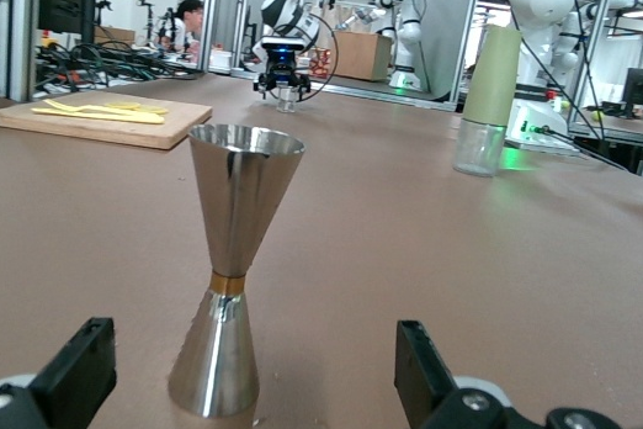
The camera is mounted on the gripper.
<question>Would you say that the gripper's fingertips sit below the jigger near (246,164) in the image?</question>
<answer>Yes.</answer>
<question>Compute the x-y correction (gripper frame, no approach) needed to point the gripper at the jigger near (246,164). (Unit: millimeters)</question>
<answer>Left 4 millimeters, then up 55 millimeters.</answer>
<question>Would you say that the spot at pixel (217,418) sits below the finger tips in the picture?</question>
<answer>Yes.</answer>
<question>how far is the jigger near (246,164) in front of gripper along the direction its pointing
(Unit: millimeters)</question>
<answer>14 millimeters.</answer>
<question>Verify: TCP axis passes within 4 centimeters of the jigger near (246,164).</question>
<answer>No.</answer>
